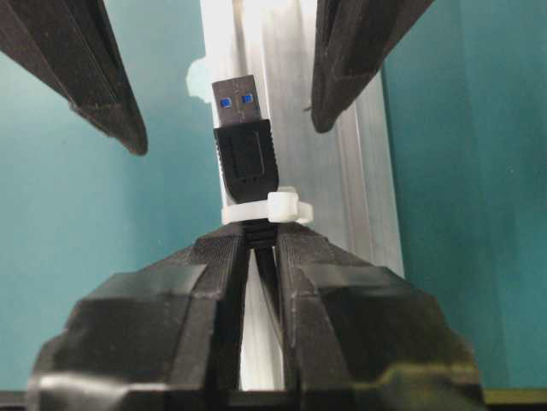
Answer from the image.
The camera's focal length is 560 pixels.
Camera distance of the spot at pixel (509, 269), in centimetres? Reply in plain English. Seen from the camera, the spot at pixel (509, 269) lies at a depth of 22.1 cm.
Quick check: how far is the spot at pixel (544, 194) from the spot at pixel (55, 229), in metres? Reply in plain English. The estimated distance from the spot at pixel (55, 229) to the spot at pixel (544, 194) is 0.193 m.
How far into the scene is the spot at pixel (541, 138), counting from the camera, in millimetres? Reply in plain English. From the lens, the spot at pixel (541, 138) is about 225 mm away.
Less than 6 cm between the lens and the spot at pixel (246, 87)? no
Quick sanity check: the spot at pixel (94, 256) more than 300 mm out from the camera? no
